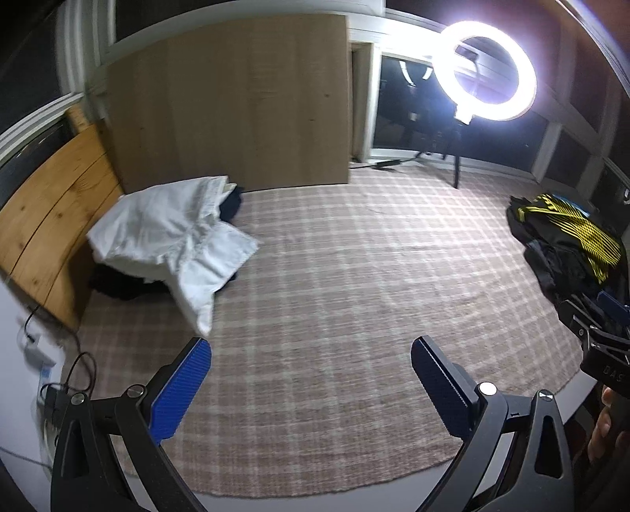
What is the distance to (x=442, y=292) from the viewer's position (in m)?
0.343

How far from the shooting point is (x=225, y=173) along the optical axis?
1.577 feet

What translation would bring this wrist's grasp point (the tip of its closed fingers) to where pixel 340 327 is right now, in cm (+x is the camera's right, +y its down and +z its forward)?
(3.7, 4.3, 18.0)

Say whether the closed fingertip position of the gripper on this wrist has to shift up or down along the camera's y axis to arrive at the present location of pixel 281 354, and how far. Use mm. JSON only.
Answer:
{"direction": "down", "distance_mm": 72}

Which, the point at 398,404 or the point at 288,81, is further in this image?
the point at 288,81

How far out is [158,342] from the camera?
0.938ft

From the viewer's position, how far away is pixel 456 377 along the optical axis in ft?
0.232

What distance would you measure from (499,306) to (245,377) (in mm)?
408

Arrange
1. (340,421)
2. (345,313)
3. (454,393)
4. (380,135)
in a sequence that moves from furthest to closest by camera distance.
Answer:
(380,135), (345,313), (340,421), (454,393)

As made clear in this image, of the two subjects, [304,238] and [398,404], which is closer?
[398,404]

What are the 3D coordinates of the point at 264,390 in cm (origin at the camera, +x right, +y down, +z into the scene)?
(-5.6, 14.4, 25.6)

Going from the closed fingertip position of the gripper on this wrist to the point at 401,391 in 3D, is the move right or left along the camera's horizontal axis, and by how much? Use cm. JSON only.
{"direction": "right", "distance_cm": 10.7}

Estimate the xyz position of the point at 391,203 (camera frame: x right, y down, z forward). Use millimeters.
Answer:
(167, -135, 486)

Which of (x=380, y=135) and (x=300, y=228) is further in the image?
(x=380, y=135)

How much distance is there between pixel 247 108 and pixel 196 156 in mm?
151

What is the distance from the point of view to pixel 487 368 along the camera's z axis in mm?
258

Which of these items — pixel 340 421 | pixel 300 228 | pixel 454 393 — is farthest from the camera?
pixel 300 228

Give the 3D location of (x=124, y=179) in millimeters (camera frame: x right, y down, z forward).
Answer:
(-462, -216, 438)

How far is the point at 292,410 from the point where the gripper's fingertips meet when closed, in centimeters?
17.0

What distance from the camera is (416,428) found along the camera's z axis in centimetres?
22.0

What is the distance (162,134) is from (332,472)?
2.127 feet

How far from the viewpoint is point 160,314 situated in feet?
1.031

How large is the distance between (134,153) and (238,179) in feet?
0.896

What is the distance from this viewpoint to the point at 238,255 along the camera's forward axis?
0.324 meters

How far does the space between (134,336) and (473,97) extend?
829 mm

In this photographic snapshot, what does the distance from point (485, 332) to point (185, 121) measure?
2.202ft

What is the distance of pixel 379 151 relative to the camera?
2.054ft
